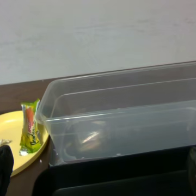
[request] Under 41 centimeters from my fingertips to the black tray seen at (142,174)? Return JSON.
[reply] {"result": true}
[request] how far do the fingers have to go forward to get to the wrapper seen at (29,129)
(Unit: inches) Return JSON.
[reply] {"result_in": 8.6}
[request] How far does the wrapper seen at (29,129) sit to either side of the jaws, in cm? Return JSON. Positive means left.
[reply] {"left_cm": 13.6}
